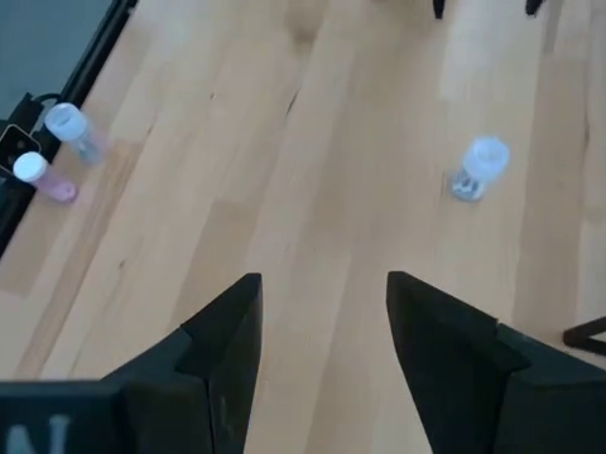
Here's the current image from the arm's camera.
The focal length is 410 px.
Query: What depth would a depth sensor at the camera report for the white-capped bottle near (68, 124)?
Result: ~37.5 cm.
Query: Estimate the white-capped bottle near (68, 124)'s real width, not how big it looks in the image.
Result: ~2.8 cm.
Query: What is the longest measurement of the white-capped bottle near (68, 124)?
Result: ~6.6 cm.
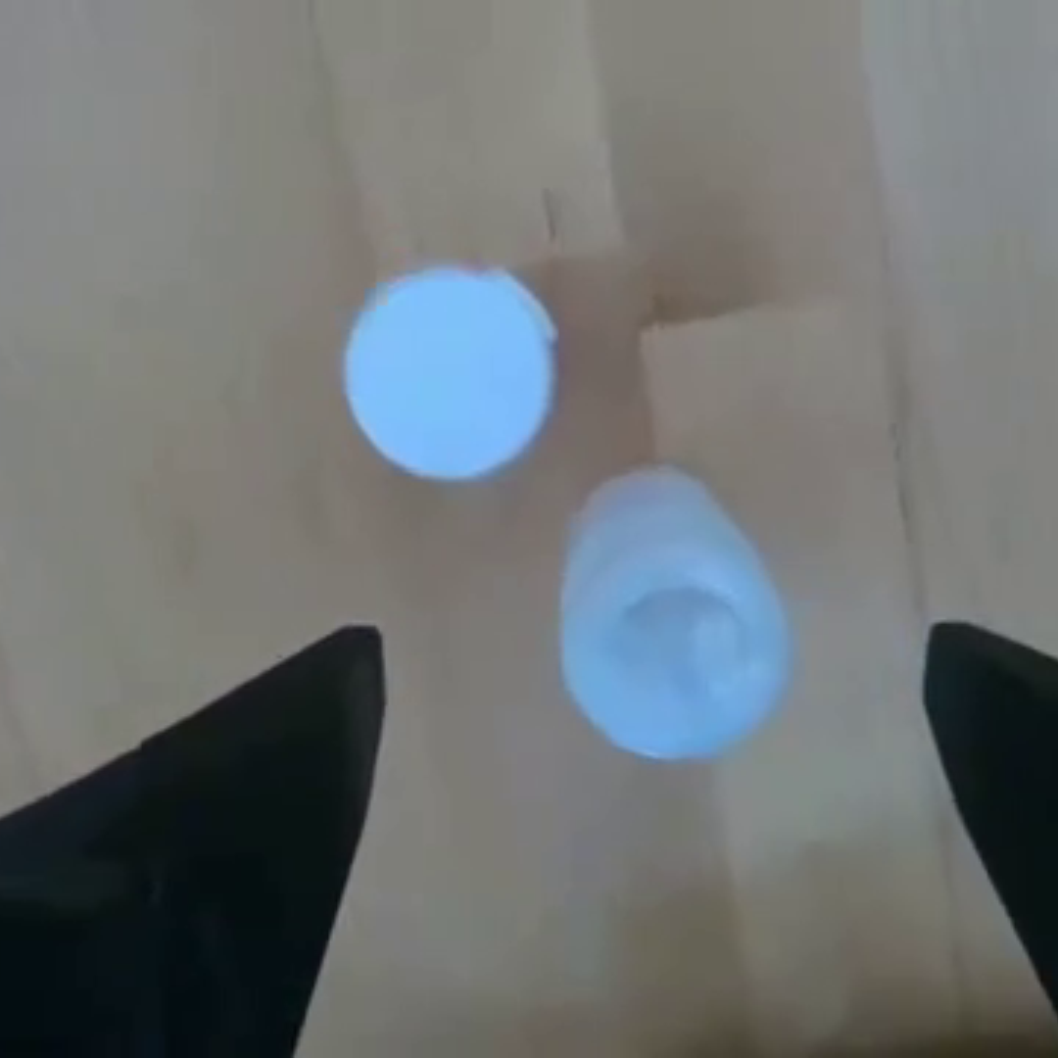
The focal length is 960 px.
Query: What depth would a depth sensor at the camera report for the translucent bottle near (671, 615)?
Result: ~12.7 cm.
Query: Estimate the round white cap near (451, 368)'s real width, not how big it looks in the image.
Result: ~2.6 cm.
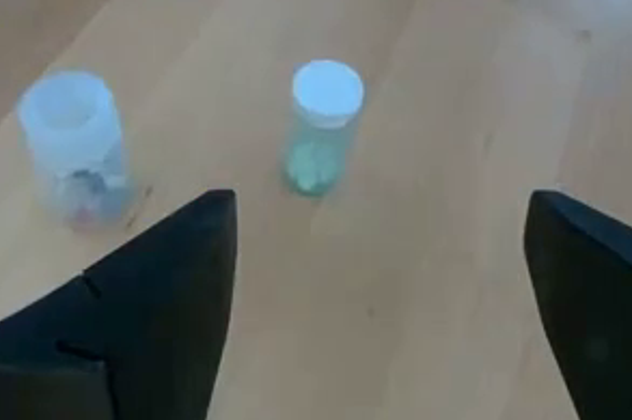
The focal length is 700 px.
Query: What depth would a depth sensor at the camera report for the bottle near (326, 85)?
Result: ~25.5 cm.
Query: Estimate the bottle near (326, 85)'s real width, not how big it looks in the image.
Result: ~2.4 cm.
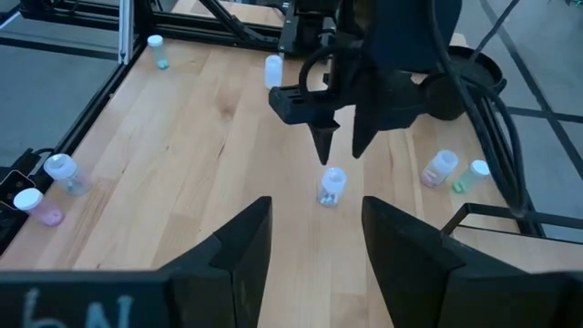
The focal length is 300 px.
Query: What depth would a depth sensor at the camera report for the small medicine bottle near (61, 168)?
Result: ~38.5 cm.
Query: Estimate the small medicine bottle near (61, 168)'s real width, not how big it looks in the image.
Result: ~3.3 cm.
